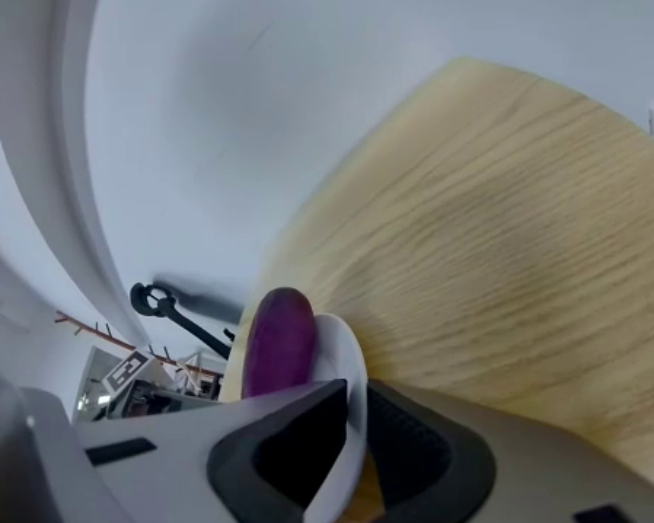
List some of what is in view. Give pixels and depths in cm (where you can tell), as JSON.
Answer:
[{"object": "plate", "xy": [338, 350]}, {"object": "eggplant", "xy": [278, 341], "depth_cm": 13.9}]

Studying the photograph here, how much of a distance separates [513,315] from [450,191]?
3.44 inches

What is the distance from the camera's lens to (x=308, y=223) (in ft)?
1.235

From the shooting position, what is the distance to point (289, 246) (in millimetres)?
407

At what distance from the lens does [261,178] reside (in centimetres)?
46.2

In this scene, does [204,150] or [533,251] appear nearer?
[533,251]

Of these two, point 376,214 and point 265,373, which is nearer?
point 265,373

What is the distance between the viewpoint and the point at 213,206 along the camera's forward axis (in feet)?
1.762

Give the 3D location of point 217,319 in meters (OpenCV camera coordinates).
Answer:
(-0.579, 0.300, 1.093)

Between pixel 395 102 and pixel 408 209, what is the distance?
0.862 ft

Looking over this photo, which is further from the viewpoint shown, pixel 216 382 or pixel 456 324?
pixel 216 382

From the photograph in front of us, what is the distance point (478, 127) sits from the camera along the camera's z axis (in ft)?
0.396

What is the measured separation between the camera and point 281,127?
0.370 meters

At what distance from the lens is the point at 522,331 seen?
6.0 centimetres

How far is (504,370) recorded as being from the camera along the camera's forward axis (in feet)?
0.196

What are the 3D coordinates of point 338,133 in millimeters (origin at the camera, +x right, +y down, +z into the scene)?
(17, -230, 365)

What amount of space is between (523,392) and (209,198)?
0.627 m

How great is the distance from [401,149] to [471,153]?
10.0 centimetres
